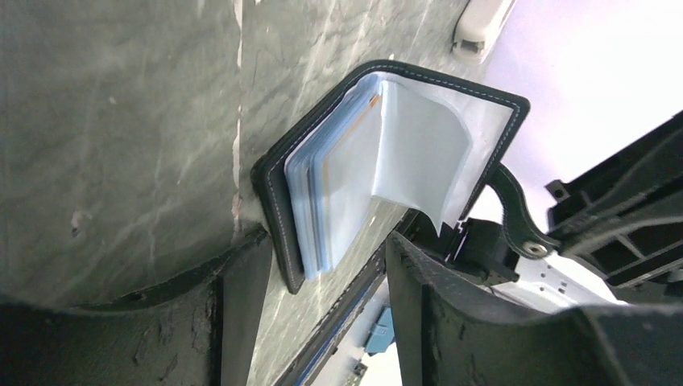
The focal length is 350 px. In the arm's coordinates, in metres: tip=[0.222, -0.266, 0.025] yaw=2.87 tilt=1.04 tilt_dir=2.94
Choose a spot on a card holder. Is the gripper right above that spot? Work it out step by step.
Card holder: at (271, 173)
Spot straight below the gripper: (300, 223)
Gap right in the image ≈ -0.008 m
Gap up in the image ≈ 0.035 m
Image right, in the arm's axes = (cos(yaw), sin(yaw)) = (cos(2.87), sin(2.87)) = (-0.963, 0.268)
Image up, in the arm's axes = (-sin(yaw), cos(yaw)) = (-0.268, -0.963)
Move = gap right * image right + gap up * image up = -0.008 * (-0.963, 0.268) + 0.035 * (-0.268, -0.963) = (-0.002, -0.036) m
New position = tip + move = (0.222, -0.266) + (-0.002, -0.036) = (0.220, -0.302) m
Distance to move = sqrt((-0.002)^2 + (-0.036)^2) = 0.036 m
Lined up (within 0.02 m)? 0.036 >= 0.02, so no
